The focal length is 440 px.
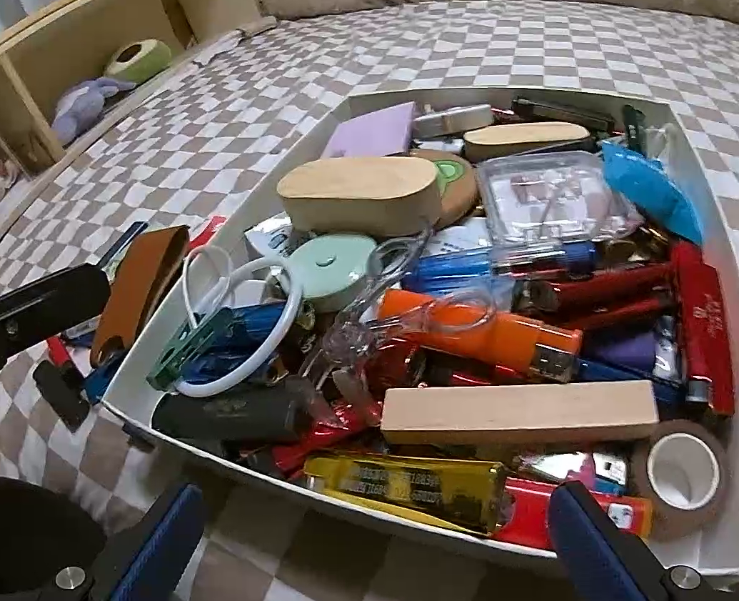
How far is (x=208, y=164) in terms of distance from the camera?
45.1 cm

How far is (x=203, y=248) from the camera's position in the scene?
0.238 meters

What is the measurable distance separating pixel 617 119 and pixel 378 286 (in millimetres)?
238

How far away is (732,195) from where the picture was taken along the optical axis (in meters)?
0.230

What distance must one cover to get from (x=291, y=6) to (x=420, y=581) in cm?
118.1

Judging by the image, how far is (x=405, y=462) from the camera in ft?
0.444

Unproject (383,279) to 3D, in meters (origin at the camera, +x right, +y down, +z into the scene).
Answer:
(0.006, -0.009, 0.191)

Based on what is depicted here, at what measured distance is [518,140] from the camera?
0.852 ft

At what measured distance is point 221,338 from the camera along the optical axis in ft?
0.672

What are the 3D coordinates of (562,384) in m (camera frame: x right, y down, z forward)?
(0.066, 0.027, 0.139)

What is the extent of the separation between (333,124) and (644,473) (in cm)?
32.4

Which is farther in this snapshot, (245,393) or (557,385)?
(245,393)

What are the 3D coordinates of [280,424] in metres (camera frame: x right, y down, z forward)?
(-0.033, 0.046, 0.158)

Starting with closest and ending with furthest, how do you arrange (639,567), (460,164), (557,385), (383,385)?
(639,567)
(557,385)
(383,385)
(460,164)

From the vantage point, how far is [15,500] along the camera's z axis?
0.171 m

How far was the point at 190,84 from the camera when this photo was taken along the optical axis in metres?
0.738

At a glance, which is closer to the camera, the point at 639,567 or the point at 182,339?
the point at 639,567

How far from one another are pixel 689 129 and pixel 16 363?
2.050ft

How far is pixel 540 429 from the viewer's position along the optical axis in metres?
0.131

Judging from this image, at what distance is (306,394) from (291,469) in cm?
3.1

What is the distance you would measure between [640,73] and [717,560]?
51.3 centimetres

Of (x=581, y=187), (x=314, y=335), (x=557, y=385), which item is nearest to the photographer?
(x=557, y=385)
